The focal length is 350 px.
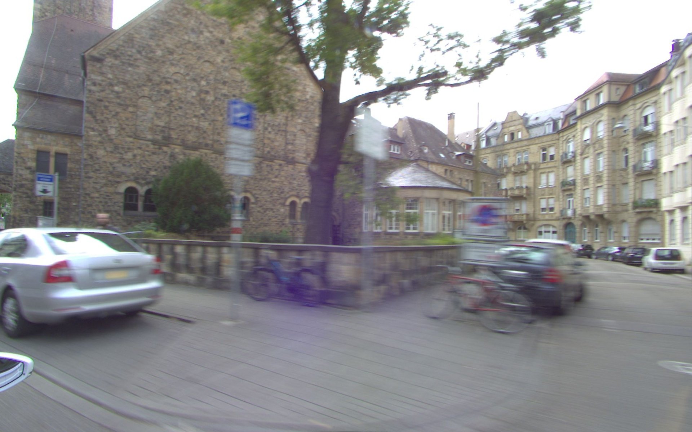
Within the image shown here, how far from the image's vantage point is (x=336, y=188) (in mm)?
13627

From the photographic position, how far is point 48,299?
4.41m

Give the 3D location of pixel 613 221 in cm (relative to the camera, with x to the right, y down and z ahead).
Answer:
(2949, -11, 3902)

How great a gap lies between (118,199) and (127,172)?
1.63 m

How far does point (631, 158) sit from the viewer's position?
37503mm

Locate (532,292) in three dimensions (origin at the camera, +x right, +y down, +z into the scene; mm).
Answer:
(3355, 1208, 6362)

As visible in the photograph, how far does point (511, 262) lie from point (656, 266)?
67.1 ft

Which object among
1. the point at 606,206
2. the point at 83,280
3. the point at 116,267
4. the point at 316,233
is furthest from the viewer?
the point at 606,206

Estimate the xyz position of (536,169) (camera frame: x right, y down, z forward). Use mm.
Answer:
(28064, -7506, 52159)

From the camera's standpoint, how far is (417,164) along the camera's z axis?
31.5 m

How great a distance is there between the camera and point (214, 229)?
827 inches

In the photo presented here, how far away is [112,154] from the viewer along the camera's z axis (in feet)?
66.8

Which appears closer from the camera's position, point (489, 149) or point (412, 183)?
point (412, 183)

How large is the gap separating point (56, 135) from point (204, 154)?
795 cm

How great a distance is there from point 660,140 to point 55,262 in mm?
45906

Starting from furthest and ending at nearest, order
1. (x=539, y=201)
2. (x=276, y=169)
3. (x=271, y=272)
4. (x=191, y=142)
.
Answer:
(x=539, y=201) > (x=276, y=169) > (x=191, y=142) > (x=271, y=272)

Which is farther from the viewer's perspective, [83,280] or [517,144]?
[517,144]

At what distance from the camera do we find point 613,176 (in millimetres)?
39188

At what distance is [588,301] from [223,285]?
9.57 m

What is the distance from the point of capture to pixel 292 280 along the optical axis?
682cm

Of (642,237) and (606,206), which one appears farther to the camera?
(606,206)

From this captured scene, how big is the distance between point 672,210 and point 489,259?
3600 cm

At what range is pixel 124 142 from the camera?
2075 cm
